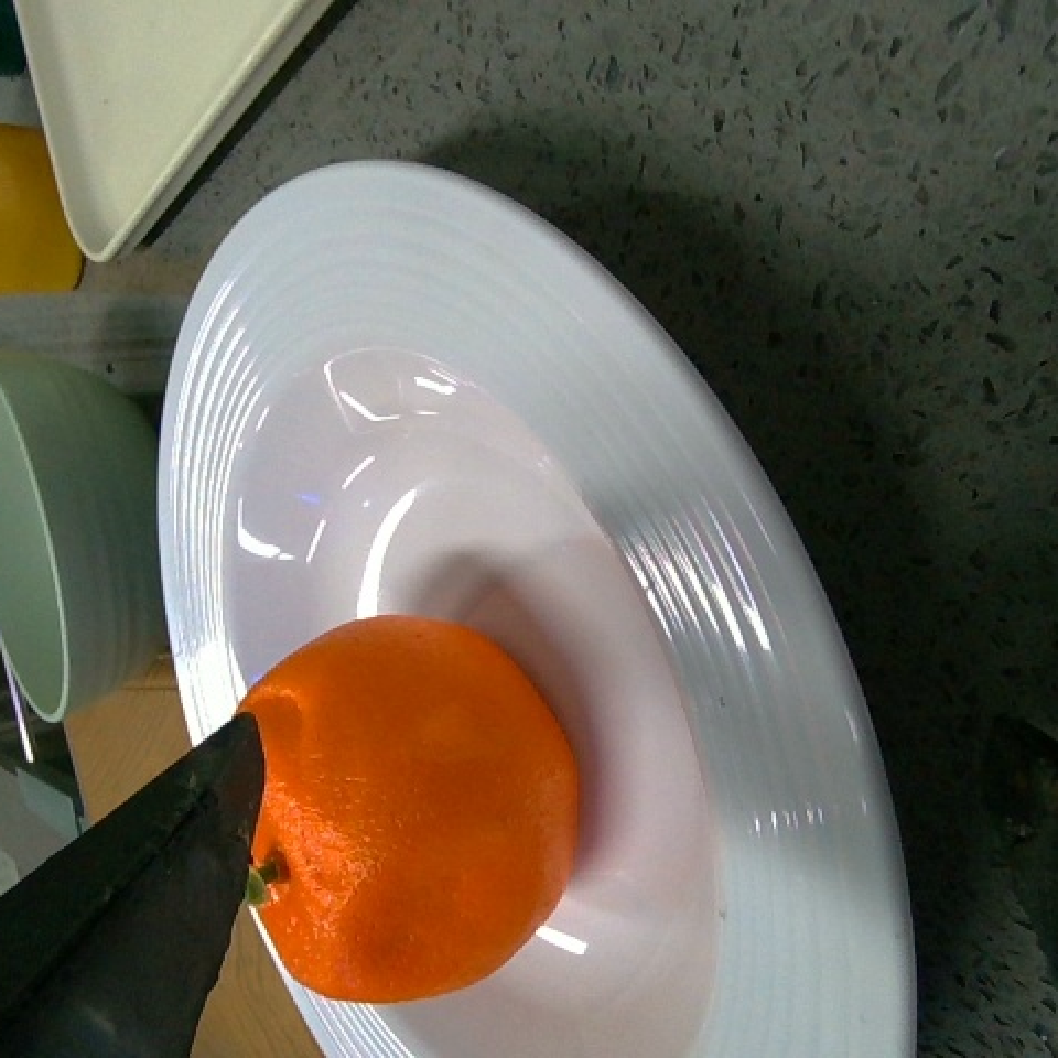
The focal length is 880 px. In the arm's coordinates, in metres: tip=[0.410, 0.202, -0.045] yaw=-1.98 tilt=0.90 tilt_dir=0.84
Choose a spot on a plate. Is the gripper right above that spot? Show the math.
Plate: pixel (430, 417)
Spot straight below the gripper: (709, 690)
Offset right in the picture ~ -0.085 m
Offset up in the picture ~ 0.024 m
Picture right, in the arm's axes = (cos(yaw), sin(yaw)) = (cos(-1.98), sin(-1.98)) = (-0.398, -0.917)
Picture up, in the arm's axes = (-sin(yaw), cos(yaw)) = (0.917, -0.398)
Move = offset right * picture right + offset up * picture up = -0.085 * (-0.398, -0.917) + 0.024 * (0.917, -0.398) = (0.056, 0.068) m
New position = tip + move = (0.410, 0.202) + (0.056, 0.068) = (0.466, 0.270) m
Distance to move = sqrt(0.056**2 + 0.068**2) = 0.088 m
Lined up (within 0.02 m)? 0.088 >= 0.02, so no
